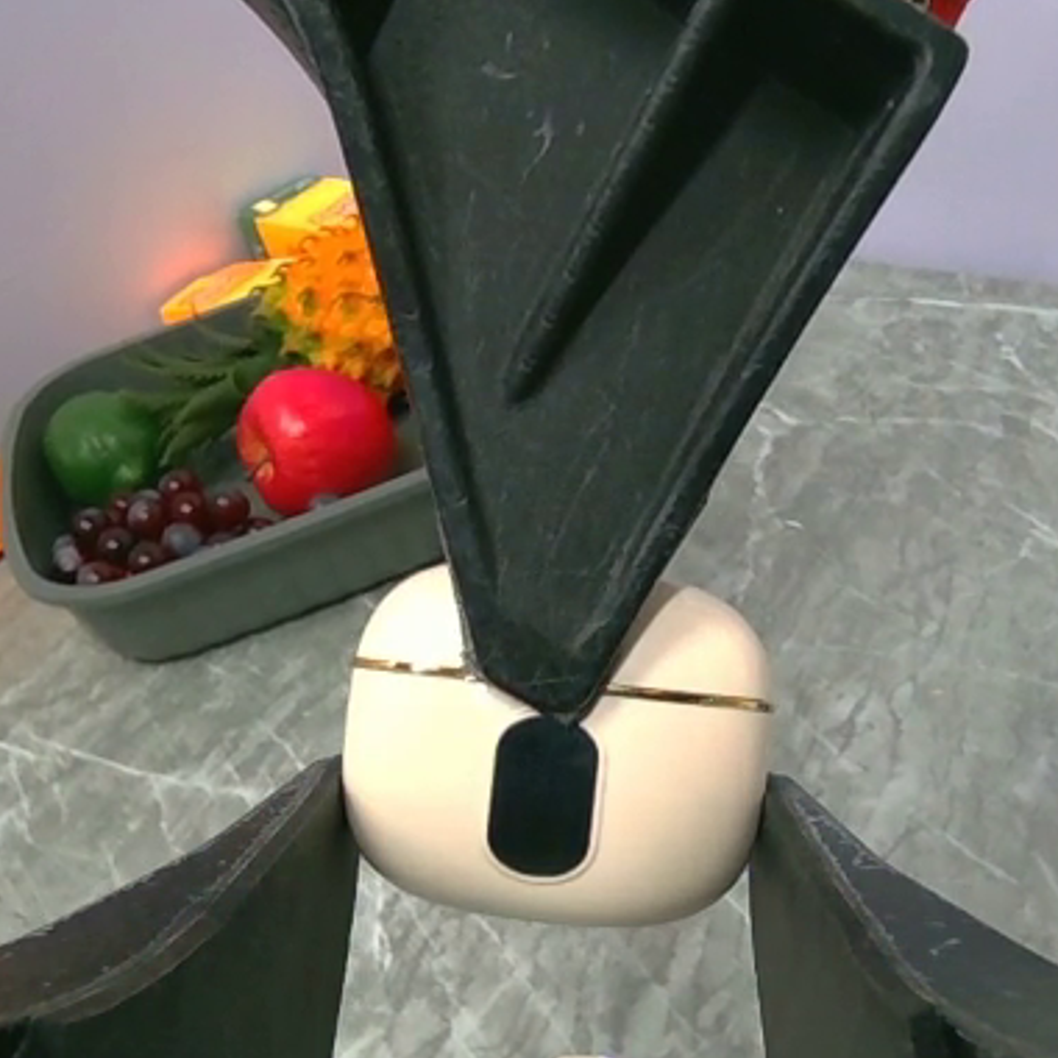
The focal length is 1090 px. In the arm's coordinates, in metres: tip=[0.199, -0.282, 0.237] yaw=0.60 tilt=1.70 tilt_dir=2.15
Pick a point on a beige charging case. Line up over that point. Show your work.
Beige charging case: pixel (555, 747)
Spot straight below the gripper: (562, 796)
Gap right in the picture ≈ 0.004 m
Gap up in the picture ≈ -0.010 m (measured in the arm's xy plane; from this camera angle, the point appears above the landing spot)
Picture right, in the arm's axes = (cos(yaw), sin(yaw)) = (cos(0.60), sin(0.60)) = (0.825, 0.565)
Picture up, in the arm's axes = (-sin(yaw), cos(yaw)) = (-0.565, 0.825)
Move = gap right × picture right + gap up × picture up = 0.004 × (0.825, 0.565) + (-0.010) × (-0.565, 0.825) = (0.009, -0.006) m
Goal = tip + move = (0.199, -0.282) + (0.009, -0.006) = (0.208, -0.288) m
Length of the move = √(0.009² + (-0.006)²) = 0.011 m
Already lined up (within 0.02 m)? 0.011 < 0.02, so yes
